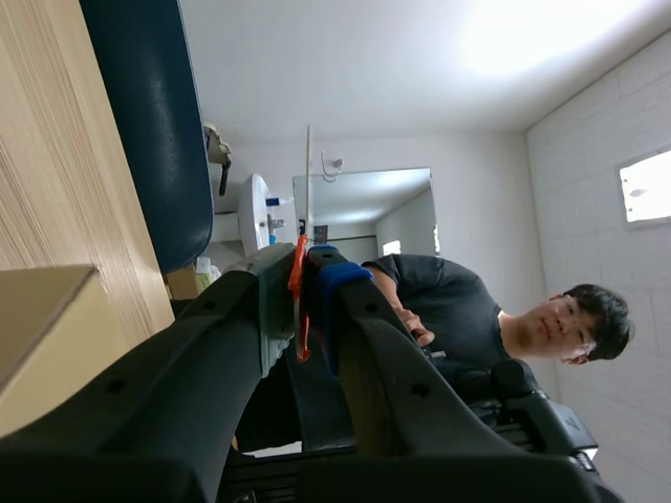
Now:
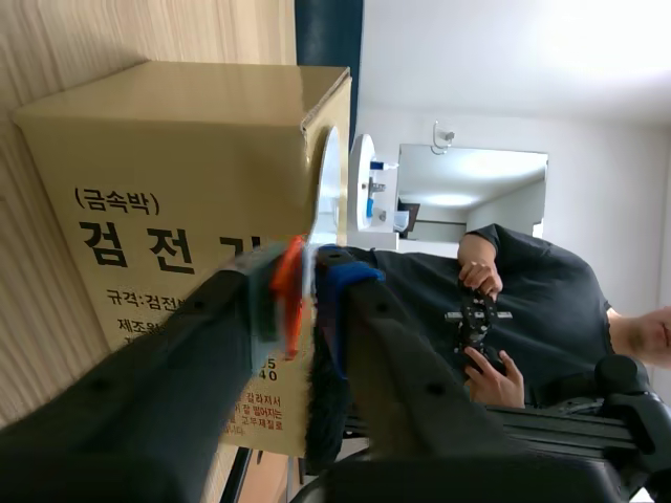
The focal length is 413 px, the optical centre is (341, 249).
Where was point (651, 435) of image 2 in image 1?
[541, 433]
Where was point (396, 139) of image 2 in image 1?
[287, 173]
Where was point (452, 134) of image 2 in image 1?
[340, 161]
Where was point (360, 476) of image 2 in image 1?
on the gripper
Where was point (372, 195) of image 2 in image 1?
[273, 231]
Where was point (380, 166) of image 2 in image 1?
[275, 201]
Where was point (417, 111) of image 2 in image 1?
[303, 143]
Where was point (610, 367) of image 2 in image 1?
[502, 373]
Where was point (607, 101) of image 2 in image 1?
[469, 114]
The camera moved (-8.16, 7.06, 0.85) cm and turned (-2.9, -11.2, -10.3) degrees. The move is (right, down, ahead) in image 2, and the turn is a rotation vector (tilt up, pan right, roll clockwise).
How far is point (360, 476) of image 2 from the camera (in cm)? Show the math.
In image 1: it moves with the camera, so can't triangulate
Estimated depth: about 4.3 cm
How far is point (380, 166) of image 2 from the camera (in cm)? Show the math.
In image 1: (275, 201)
Lens distortion: small
Without the rotation = (275, 201) rotated by (2.9, 11.2, 10.3) degrees = (367, 176)
Disparity in x = 367 - 380 = -13 px
Pixels from centre = 367 - 341 = 26 px
Depth = (focal length * move right - pixels from centre * move ahead) / disparity = (413 * (-8.16) - 26 * 0.85) / (-13) = (-3370.08 - 22.1) / (-13) = -3392.18 / (-13) = 260.9 cm
